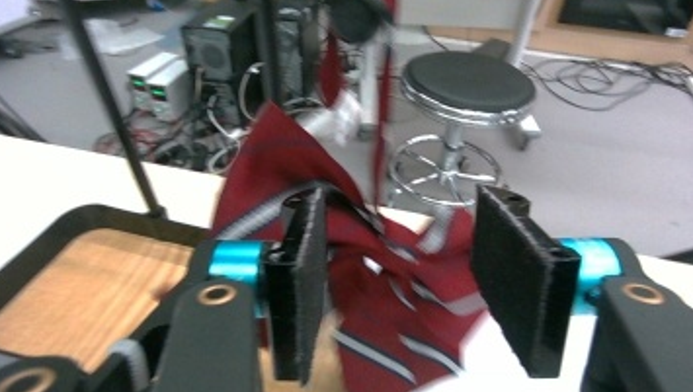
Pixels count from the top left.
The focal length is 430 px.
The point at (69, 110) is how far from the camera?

about 63.0in

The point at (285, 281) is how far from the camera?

about 2.9in

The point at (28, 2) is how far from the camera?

about 74.7in

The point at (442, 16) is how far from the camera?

about 62.7in

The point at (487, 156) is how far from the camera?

about 56.0in

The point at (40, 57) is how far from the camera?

about 75.7in

